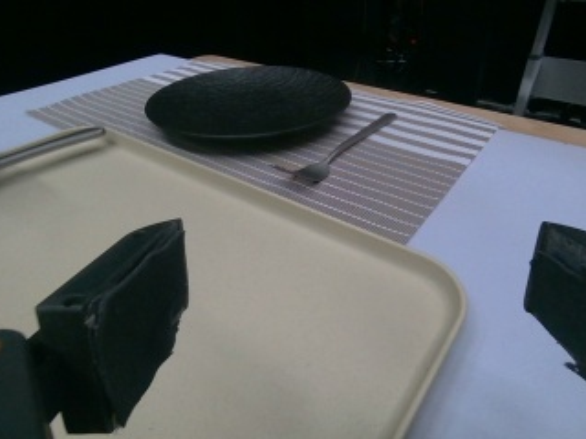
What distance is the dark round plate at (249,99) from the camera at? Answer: 17.5 in
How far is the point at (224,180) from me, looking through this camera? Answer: 11.8 in
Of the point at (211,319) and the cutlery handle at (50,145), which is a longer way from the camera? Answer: The cutlery handle at (50,145)
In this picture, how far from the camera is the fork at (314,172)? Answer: 12.7 in
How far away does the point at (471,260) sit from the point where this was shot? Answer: 9.1 in
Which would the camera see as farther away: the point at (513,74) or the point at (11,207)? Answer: The point at (513,74)
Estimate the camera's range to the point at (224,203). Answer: 11.4 in
